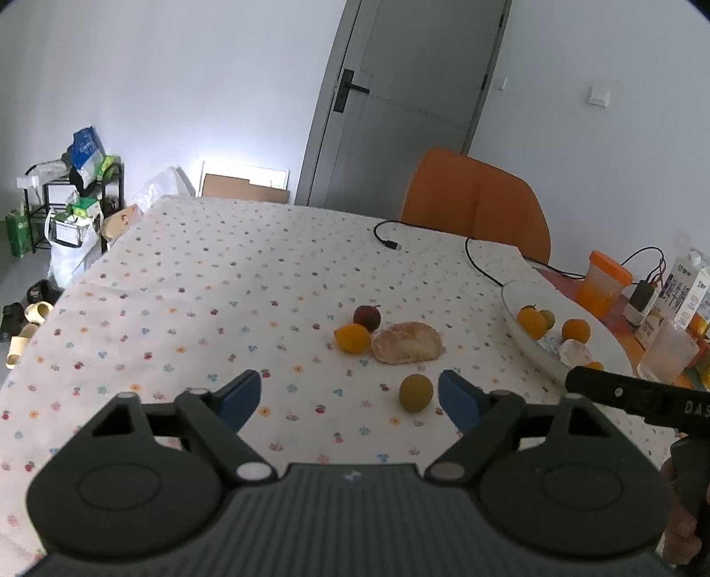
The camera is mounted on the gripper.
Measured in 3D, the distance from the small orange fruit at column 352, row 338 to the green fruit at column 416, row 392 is 7.0 centimetres.
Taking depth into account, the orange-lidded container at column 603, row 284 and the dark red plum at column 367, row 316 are 48.6 centimetres apart.
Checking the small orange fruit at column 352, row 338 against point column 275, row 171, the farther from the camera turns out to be point column 275, row 171.
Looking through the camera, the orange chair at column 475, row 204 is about 82.6 centimetres away.
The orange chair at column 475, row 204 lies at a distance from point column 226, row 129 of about 129.7 centimetres.
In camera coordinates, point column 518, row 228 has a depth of 83.8 centimetres.
